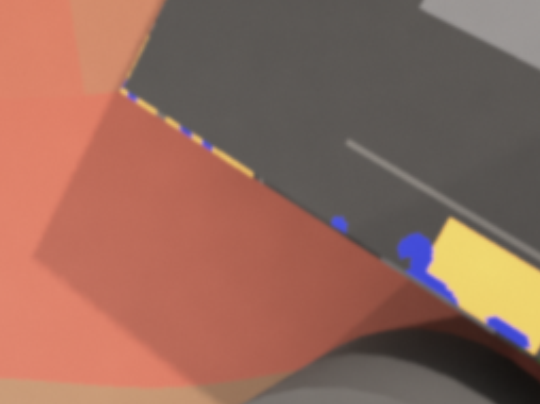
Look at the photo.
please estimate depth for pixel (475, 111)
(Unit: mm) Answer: Estimated at 90 mm.
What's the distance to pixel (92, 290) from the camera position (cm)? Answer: It's 15.2 cm away.
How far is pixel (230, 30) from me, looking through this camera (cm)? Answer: Depth: 10.5 cm.
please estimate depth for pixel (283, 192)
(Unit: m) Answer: I'd say 0.102 m.
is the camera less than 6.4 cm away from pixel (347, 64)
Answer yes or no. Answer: no
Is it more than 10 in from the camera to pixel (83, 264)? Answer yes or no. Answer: no
